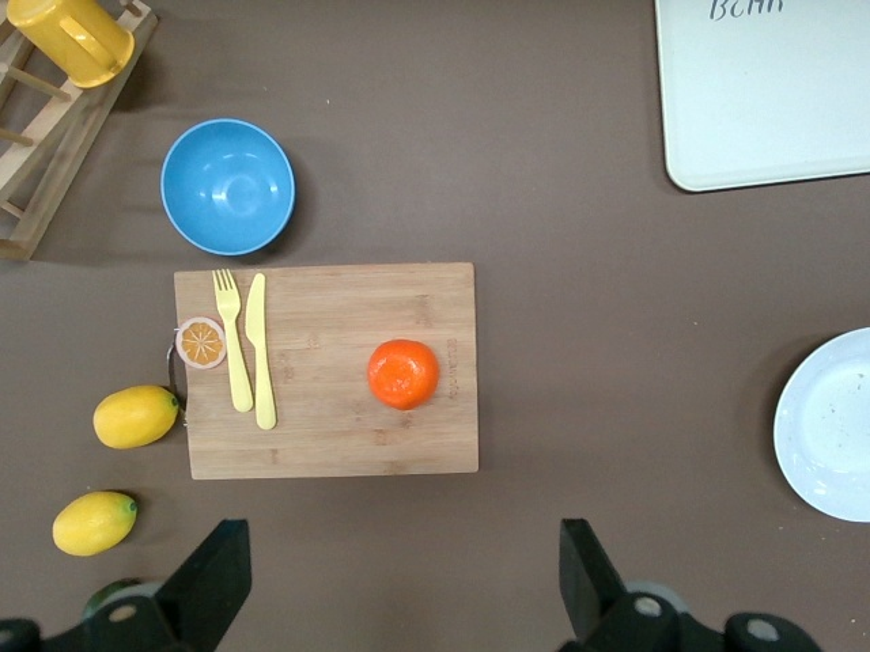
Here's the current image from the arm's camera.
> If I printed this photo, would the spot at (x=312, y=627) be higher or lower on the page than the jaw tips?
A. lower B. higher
A
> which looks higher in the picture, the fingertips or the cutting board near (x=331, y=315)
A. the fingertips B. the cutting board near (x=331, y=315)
B
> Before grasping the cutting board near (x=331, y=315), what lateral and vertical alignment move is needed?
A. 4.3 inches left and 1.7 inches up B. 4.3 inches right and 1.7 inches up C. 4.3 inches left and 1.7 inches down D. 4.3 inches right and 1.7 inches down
A
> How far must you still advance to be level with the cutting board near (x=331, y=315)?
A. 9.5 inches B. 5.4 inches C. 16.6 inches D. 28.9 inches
C
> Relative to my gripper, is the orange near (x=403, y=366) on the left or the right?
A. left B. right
A
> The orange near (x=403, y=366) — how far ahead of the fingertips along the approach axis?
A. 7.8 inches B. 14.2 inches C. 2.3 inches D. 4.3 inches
B
